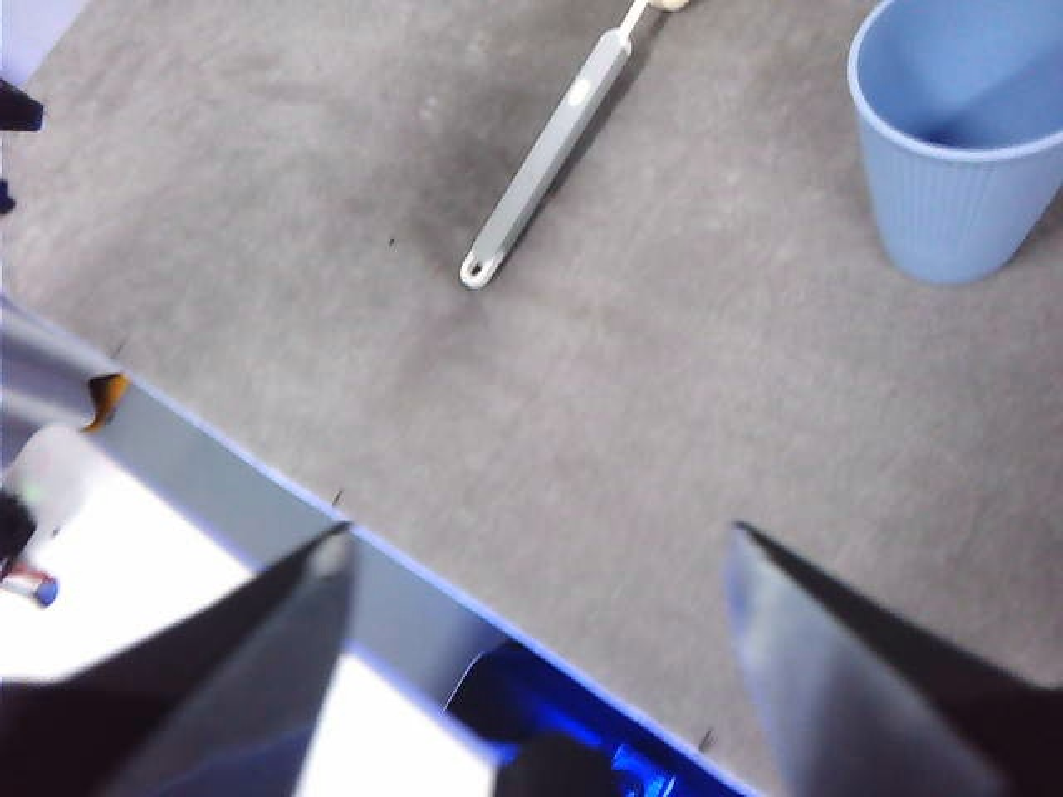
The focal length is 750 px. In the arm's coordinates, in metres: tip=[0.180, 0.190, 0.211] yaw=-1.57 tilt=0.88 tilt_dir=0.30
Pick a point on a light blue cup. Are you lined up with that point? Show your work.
Light blue cup: pixel (954, 78)
Spot straight below the gripper: (704, 667)
Error right in the picture ≈ 0.125 m
Error up in the picture ≈ 0.207 m
Picture right, in the arm's axes = (cos(yaw), sin(yaw)) = (cos(-1.57), sin(-1.57)) = (0.001, -1.000)
Picture up, in the arm's axes = (-sin(yaw), cos(yaw)) = (1.000, 0.001)
Move = error right · picture right + error up · picture up = 0.125 · (0.001, -1.000) + 0.207 · (1.000, 0.001) = (0.207, -0.125) m
Goal = tip + move = (0.180, 0.190) + (0.207, -0.125) = (0.387, 0.065) m
Length of the move = √(0.207² + (-0.125)²) = 0.242 m
Lined up (within 0.02 m)? 0.242 ≥ 0.02, so no
